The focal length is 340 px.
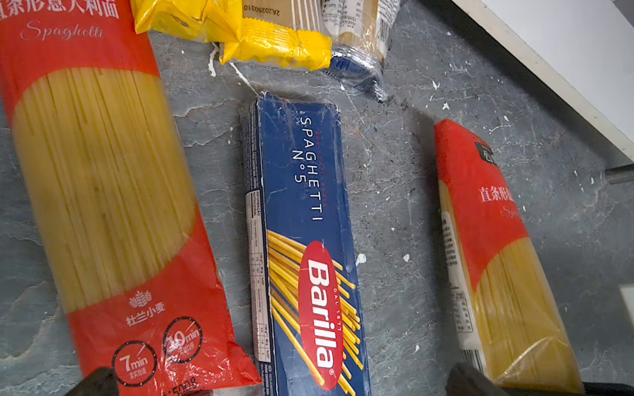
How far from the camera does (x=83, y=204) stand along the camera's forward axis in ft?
0.516

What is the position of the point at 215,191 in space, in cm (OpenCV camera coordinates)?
(-7.1, -0.4, 22.7)

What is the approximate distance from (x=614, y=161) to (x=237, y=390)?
666mm

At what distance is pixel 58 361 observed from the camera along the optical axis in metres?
0.166

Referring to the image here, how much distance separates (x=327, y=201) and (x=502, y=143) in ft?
0.961

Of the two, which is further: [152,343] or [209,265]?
[209,265]

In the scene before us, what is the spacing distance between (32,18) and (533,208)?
501 millimetres

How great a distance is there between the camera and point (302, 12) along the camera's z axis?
0.824 feet

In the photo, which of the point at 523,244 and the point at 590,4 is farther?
the point at 590,4

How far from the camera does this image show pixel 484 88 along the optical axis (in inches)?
16.67

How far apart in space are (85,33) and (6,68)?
4.1 centimetres

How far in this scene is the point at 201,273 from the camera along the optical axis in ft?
0.633

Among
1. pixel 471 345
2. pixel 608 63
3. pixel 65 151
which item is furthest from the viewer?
pixel 608 63

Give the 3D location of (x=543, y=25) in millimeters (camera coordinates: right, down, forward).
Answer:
(238, -172, 384)

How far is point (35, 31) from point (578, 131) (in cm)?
65.0

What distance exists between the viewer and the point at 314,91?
0.287 meters

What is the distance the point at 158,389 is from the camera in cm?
15.9

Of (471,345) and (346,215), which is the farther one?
(471,345)

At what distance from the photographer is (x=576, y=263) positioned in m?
0.471

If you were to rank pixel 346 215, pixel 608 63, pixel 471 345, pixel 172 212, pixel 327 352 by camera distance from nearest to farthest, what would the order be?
pixel 172 212
pixel 327 352
pixel 346 215
pixel 471 345
pixel 608 63

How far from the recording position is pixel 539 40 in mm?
372

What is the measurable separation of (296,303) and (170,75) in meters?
0.165

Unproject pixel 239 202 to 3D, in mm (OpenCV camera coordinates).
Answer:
(-56, 2, 235)
